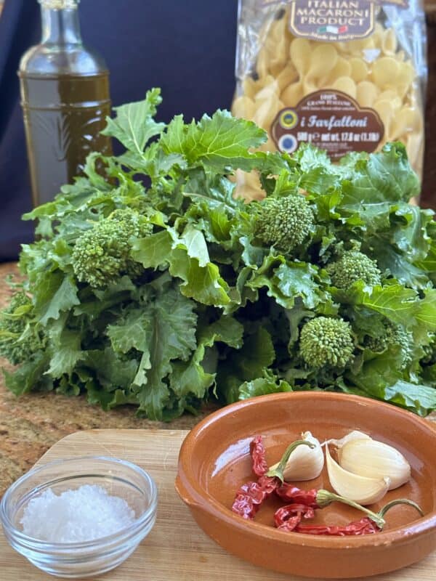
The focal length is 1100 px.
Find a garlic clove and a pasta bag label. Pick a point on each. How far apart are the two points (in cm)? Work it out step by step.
Garlic clove: at (375, 461), depth: about 53.9 cm
Pasta bag label: at (328, 125), depth: about 89.7 cm
Gap in the image plane: about 21.8 cm
Depth gap = 89.7 - 53.9 = 35.8 cm
Distance = sqrt(gap in the image plane^2 + depth gap^2) = sqrt(21.8^2 + 35.8^2) = 41.9 cm
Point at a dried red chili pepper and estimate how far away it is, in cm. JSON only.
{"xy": [354, 526], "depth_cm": 50.1}
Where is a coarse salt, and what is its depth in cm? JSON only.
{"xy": [75, 515], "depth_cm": 50.6}
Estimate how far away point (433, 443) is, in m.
0.545
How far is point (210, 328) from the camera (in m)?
0.631
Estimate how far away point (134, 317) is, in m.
0.635
